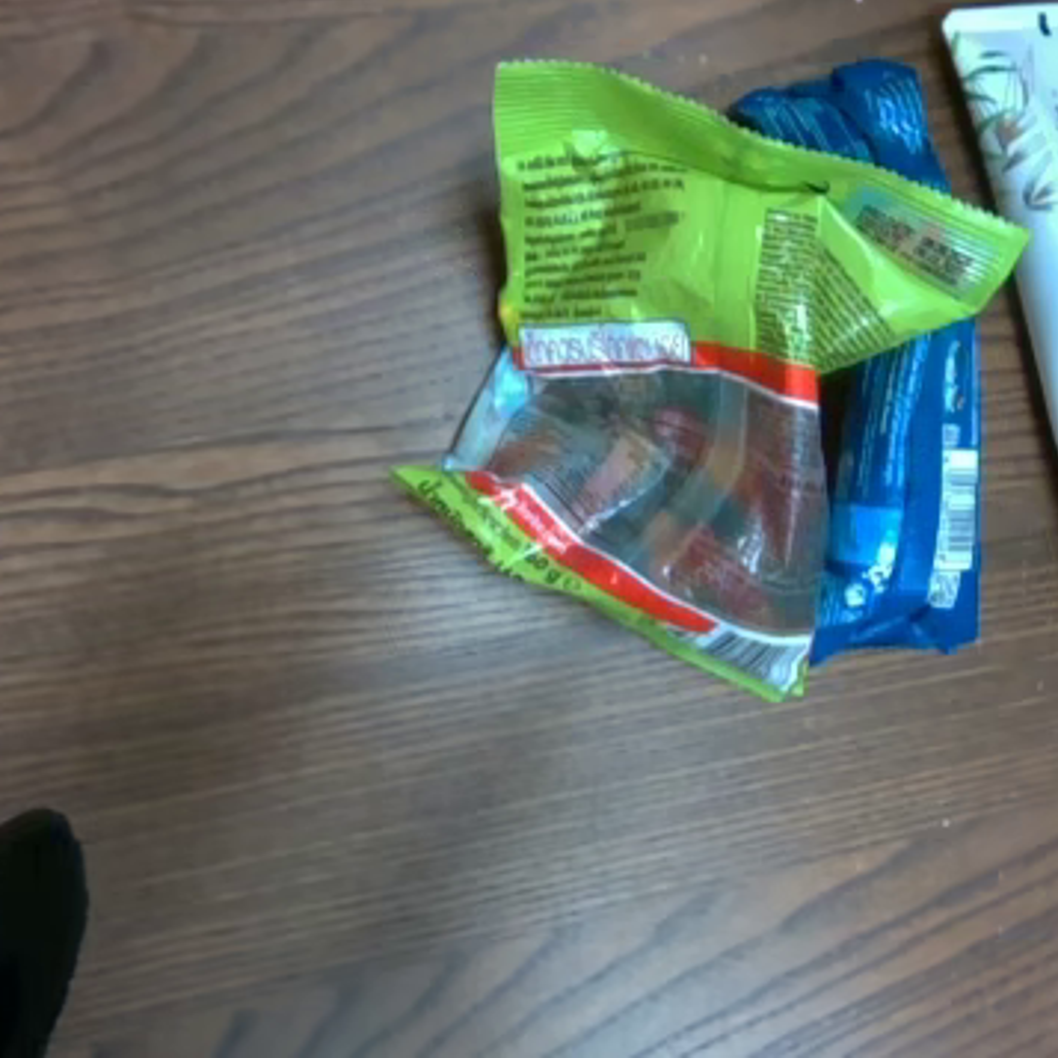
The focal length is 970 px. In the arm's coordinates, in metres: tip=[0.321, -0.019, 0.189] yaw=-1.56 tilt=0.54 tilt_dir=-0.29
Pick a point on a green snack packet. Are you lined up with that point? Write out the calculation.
Green snack packet: pixel (727, 259)
Going straight down, the gripper lands at: (456, 674)
Gap right in the image ≈ 0.063 m
Gap up in the image ≈ 0.111 m
Image right, in the arm's axes = (cos(yaw), sin(yaw)) = (cos(-1.56), sin(-1.56)) = (0.011, -1.000)
Image up, in the arm's axes = (-sin(yaw), cos(yaw)) = (1.000, 0.011)
Move = gap right × image right + gap up × image up = 0.063 × (0.011, -1.000) + 0.111 × (1.000, 0.011) = (0.112, -0.062) m
New position = tip + move = (0.321, -0.019) + (0.112, -0.062) = (0.433, -0.081) m
Length of the move = √(0.112² + (-0.062)²) = 0.128 m
Lined up (within 0.02 m)? 0.128 ≥ 0.02, so no
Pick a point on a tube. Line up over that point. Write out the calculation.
Tube: pixel (1050, 54)
Going straight down, the gripper lands at: (456, 674)
Gap right in the image ≈ 0.187 m
Gap up in the image ≈ 0.203 m
Image right, in the arm's axes = (cos(yaw), sin(yaw)) = (cos(-1.56), sin(-1.56)) = (0.011, -1.000)
Image up, in the arm's axes = (-sin(yaw), cos(yaw)) = (1.000, 0.011)
Move = gap right × image right + gap up × image up = 0.187 × (0.011, -1.000) + 0.203 × (1.000, 0.011) = (0.205, -0.185) m
New position = tip + move = (0.321, -0.019) + (0.205, -0.185) = (0.526, -0.204) m
Length of the move = √(0.205² + (-0.185)²) = 0.276 m
Lined up already (within 0.02 m)? 0.276 ≥ 0.02, so no
